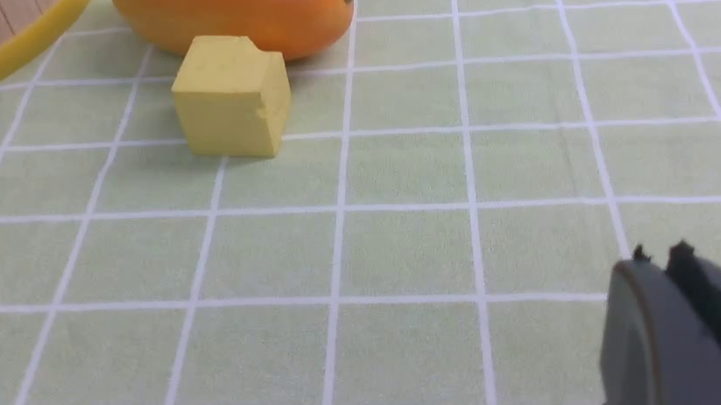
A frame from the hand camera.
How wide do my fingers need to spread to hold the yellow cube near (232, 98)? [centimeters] 4.9 cm
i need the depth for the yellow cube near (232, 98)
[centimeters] 29.6 cm
